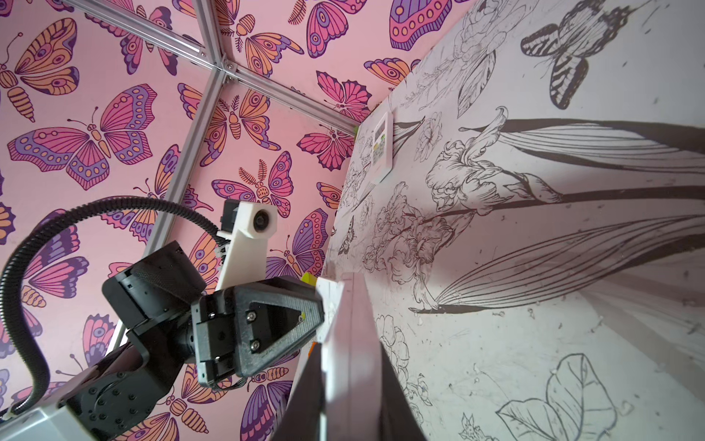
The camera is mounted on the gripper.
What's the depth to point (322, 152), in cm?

73.6

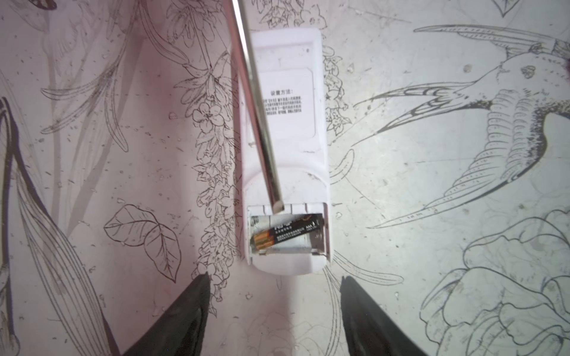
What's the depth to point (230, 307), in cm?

14.2

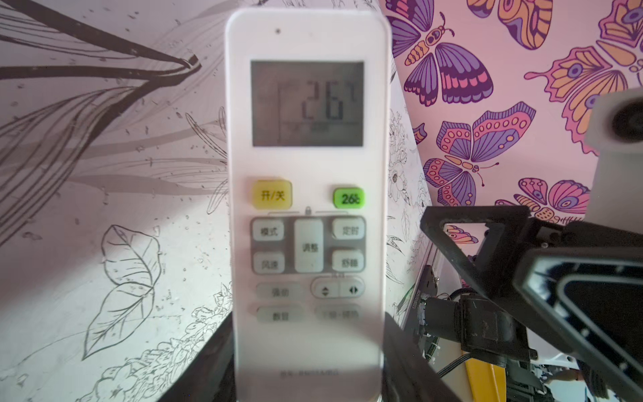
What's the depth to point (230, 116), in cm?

7.2

